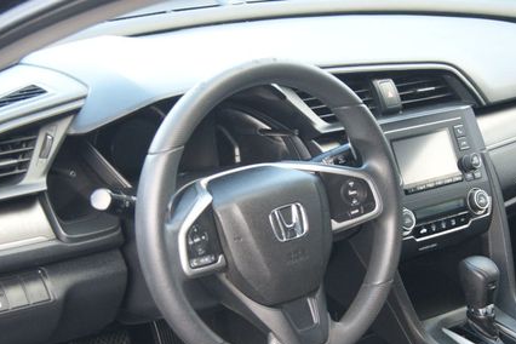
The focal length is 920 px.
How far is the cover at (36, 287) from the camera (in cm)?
106.9
